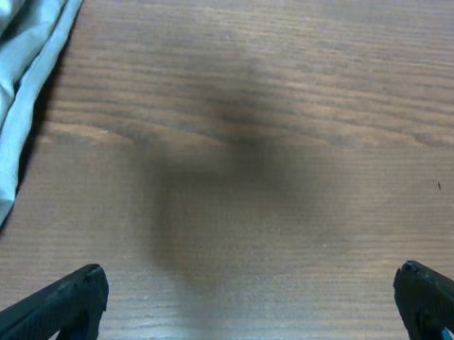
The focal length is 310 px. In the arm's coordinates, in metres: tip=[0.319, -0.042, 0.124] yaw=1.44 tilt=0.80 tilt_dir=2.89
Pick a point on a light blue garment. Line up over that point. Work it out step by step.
Light blue garment: at (7, 33)
Where the gripper would land: (226, 277)
Gap right in the image ≈ -0.169 m
Gap up in the image ≈ 0.166 m
Image right, in the arm's axes = (cos(yaw), sin(yaw)) = (cos(1.44), sin(1.44)) = (0.130, 0.991)
Image up, in the arm's axes = (-sin(yaw), cos(yaw)) = (-0.991, 0.130)
Move = gap right × image right + gap up × image up = -0.169 × (0.130, 0.991) + 0.166 × (-0.991, 0.130) = (-0.186, -0.146) m
Target = tip + move = (0.319, -0.042) + (-0.186, -0.146) = (0.133, -0.188) m
Distance to move = √((-0.186)² + (-0.146)²) = 0.236 m
Lined up before moving (within 0.02 m)? 0.236 ≥ 0.02, so no
